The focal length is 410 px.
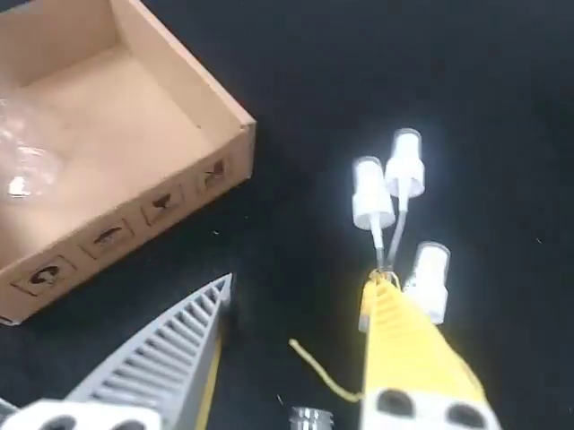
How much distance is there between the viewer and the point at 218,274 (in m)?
0.237

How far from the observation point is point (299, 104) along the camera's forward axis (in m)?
0.301

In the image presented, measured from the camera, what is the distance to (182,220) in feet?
0.831

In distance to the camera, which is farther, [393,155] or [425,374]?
[393,155]

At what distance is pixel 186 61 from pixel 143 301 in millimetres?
144

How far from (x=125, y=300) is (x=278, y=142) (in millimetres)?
141

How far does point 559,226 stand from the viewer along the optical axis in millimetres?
262

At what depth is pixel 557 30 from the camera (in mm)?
356

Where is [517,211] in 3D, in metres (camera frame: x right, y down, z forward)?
(0.156, 0.001, 0.265)

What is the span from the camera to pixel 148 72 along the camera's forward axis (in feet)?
1.015

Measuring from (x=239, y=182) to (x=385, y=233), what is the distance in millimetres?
99

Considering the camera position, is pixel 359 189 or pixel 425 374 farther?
pixel 359 189

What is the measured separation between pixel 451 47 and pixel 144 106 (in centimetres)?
25.1

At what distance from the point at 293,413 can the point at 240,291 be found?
0.069 meters

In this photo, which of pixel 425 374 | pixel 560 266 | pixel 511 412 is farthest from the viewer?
pixel 560 266

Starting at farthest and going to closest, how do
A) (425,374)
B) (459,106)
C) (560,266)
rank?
(459,106)
(560,266)
(425,374)

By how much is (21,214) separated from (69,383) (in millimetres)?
107

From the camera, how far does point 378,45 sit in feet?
1.097

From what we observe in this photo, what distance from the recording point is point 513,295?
0.784 ft

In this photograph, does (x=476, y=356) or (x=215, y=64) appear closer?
(x=476, y=356)

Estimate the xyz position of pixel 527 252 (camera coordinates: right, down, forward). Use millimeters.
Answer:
(155, 26, 252)

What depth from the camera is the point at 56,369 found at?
21.2 centimetres

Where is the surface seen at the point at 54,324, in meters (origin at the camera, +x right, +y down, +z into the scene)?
(-0.121, 0.063, 0.222)
